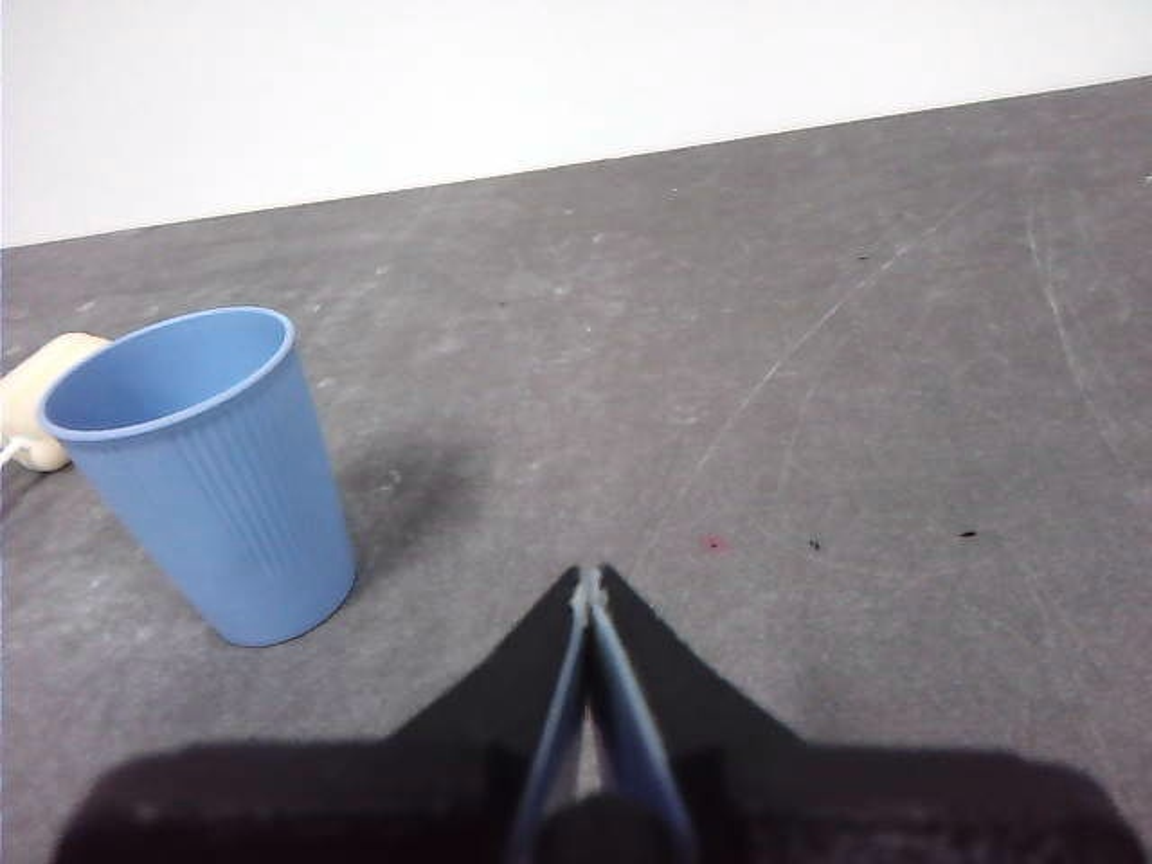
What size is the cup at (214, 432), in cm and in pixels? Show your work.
True size ≈ 12.2 cm
Edge pixels: (133, 334), (346, 592)
Apparent size = √((346 − 133)² + (592 − 334)²) = 335 px
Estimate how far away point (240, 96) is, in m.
0.72
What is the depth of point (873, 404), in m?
0.35
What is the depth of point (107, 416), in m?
0.29
